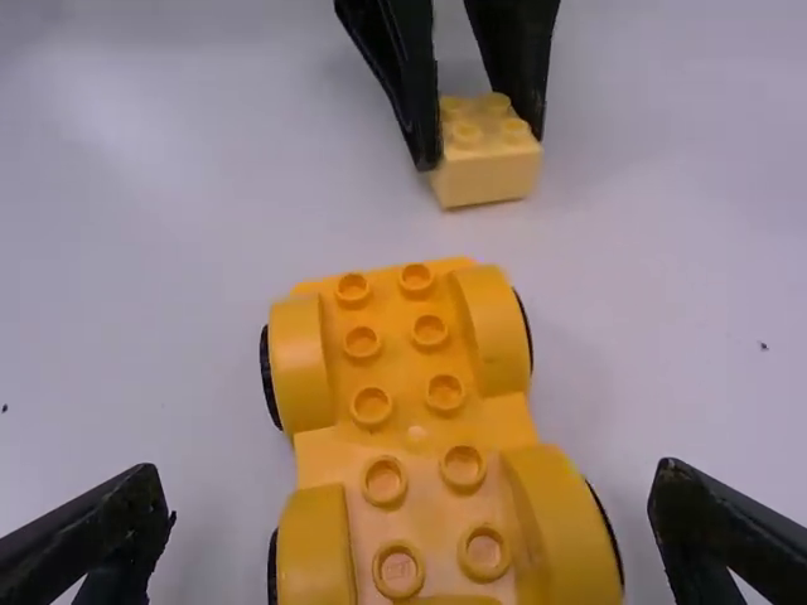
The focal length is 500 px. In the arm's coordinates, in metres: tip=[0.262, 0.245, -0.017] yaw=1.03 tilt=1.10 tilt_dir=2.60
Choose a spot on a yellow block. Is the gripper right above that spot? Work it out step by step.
Yellow block: pixel (405, 410)
Where the gripper would land: (408, 492)
Error right in the picture ≈ 0.000 m
Error up in the picture ≈ 0.017 m
Picture right, in the arm's axes = (cos(yaw), sin(yaw)) = (cos(1.03), sin(1.03)) = (0.515, 0.857)
Picture up, in the arm's axes = (-sin(yaw), cos(yaw)) = (-0.857, 0.515)
Move = error right * picture right + error up * picture up = 0.000 * (0.515, 0.857) + 0.017 * (-0.857, 0.515) = (-0.015, 0.009) m
Target = tip + move = (0.262, 0.245) + (-0.015, 0.009) = (0.247, 0.254) m
Length of the move = sqrt((-0.015)^2 + 0.009^2) = 0.017 m
Lined up (within 0.02 m)? 0.017 < 0.02, so yes
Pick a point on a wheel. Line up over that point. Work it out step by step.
Wheel: pixel (270, 400)
Where the gripper would land: (408, 492)
Error right in the picture ≈ -0.031 m
Error up in the picture ≈ 0.022 m
Picture right, in the arm's axes = (cos(yaw), sin(yaw)) = (cos(1.03), sin(1.03)) = (0.515, 0.857)
Picture up, in the arm's axes = (-sin(yaw), cos(yaw)) = (-0.857, 0.515)
Move = error right * picture right + error up * picture up = -0.031 * (0.515, 0.857) + 0.022 * (-0.857, 0.515) = (-0.035, -0.015) m
Target = tip + move = (0.262, 0.245) + (-0.035, -0.015) = (0.227, 0.230) m
Length of the move = sqrt((-0.035)^2 + (-0.015)^2) = 0.038 m
Lined up to begin with (within 0.02 m)? 0.038 >= 0.02, so no
